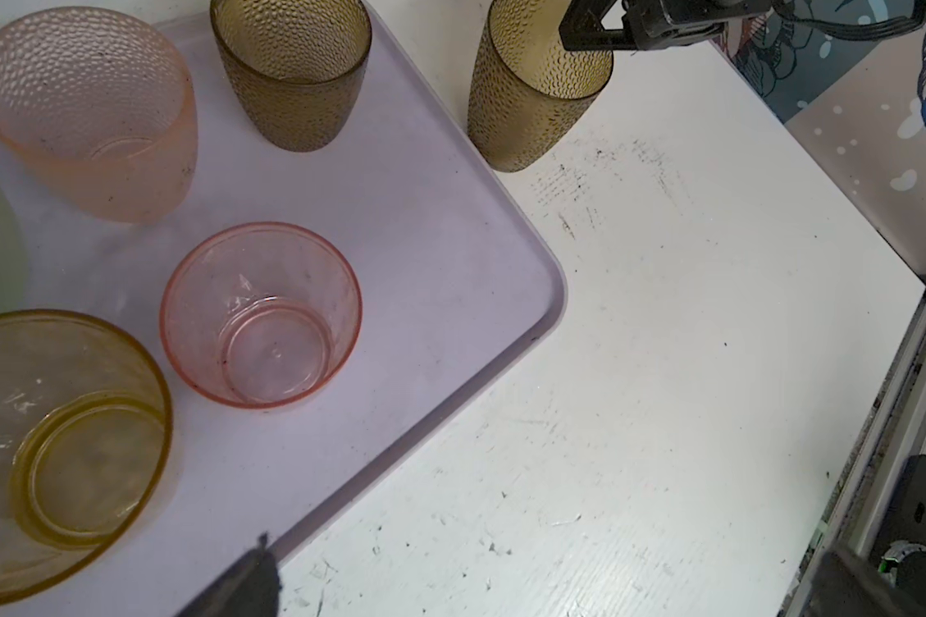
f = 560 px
Suppose the image is cut in two down the middle and only the left piece is saved. Is the dimpled dark brown tumbler @ column 288, row 17 in the saved piece? Yes.
For a loop over y counting up from 0 in top-left-origin pixel coordinates, which is reached first, the dimpled dark brown tumbler @ column 288, row 17 or the smooth pink tumbler @ column 261, row 308? The dimpled dark brown tumbler.
